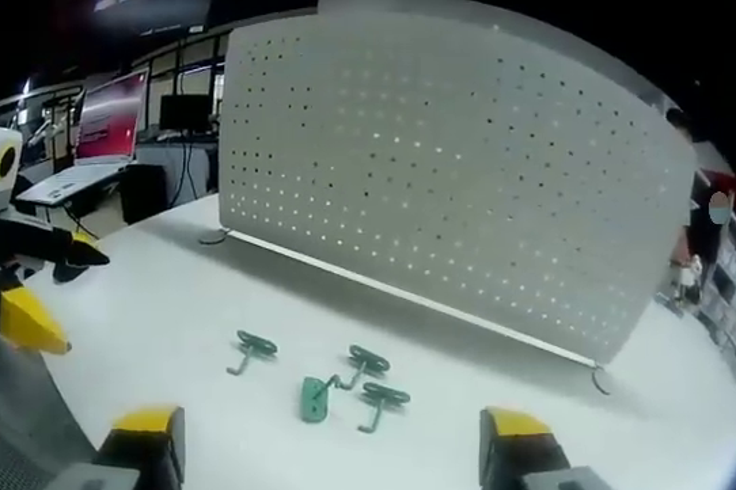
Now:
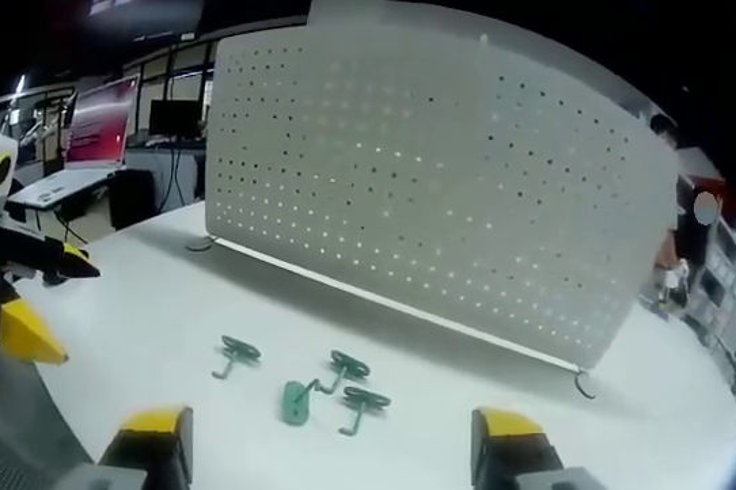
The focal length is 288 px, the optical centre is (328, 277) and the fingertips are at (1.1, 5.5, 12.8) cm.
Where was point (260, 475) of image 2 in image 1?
[276, 475]
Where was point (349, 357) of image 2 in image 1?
[369, 352]
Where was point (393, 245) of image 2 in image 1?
[411, 236]
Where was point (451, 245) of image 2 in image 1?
[471, 237]
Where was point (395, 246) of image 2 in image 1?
[414, 238]
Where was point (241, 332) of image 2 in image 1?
[257, 326]
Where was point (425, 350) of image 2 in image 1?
[443, 345]
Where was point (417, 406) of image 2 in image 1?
[436, 402]
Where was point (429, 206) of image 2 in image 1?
[449, 198]
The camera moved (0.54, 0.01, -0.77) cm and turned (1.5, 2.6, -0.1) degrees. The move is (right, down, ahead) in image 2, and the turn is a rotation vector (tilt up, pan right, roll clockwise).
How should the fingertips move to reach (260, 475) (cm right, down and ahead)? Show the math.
Same point in image 1: (276, 475)
Lens distortion: too large to triangulate
Depth by eye ≈ 17.5 cm
Right of the camera ≈ -5.2 cm
Down from the camera ≈ 15.0 cm
From the fingertips = (right, down, depth) − fingertips = (-5.2, 15.0, 17.5) − (1.1, 5.5, 12.8) = (-6.3, 9.5, 4.7) cm
Between the fingers? no
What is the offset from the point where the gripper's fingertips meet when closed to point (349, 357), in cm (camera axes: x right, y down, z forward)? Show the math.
Same point in image 1: (369, 352)
Lens distortion: small
With the camera's turn undone = (369, 352) rotated by (-1.5, -2.6, 0.1) degrees = (356, 360)
Parallax in x = 356 − 349 = 7 px, too small to triangulate
Depth by eye ≈ 28.2 cm
Right of the camera ≈ 2.2 cm
Down from the camera ≈ 8.1 cm
From the fingertips = (right, down, depth) − fingertips = (2.2, 8.1, 28.2) − (1.1, 5.5, 12.8) = (1.1, 2.6, 15.4) cm
Between the fingers? no
